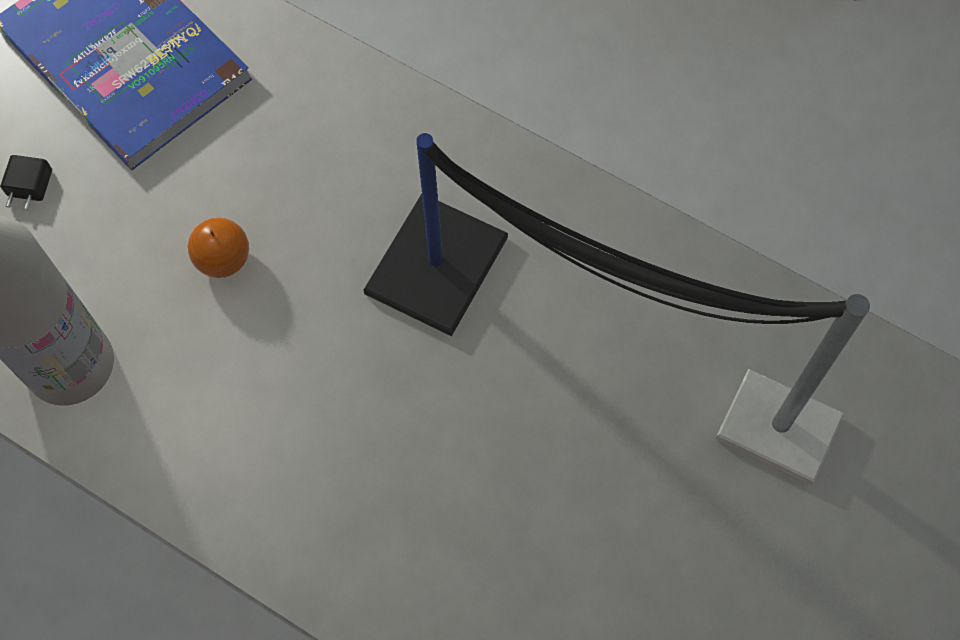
When the spot at pixel [666, 283] and the spot at pixel [174, 24] are compared by distance to the camera, the closer is the spot at pixel [666, 283].
Given the spot at pixel [673, 262] and the spot at pixel [37, 467], the farther one from the lens is the spot at pixel [37, 467].
Seen from the camera, the plug at [26, 179] lies at a depth of 1.35 metres.
In this image, the depth of the spot at pixel [733, 181] is roughly 2.08 metres.
The distance of the spot at pixel [673, 262] from the plug at [26, 179] is about 0.66 metres.
The estimated depth of the spot at pixel [761, 602] from the camera is 1.21 metres.
